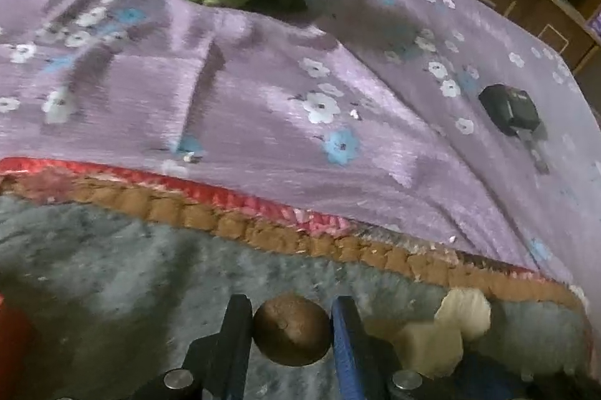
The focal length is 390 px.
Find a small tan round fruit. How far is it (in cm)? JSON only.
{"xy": [292, 332], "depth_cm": 11.5}
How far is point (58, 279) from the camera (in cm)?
14.4
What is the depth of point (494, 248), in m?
0.218
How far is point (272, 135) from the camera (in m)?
0.220
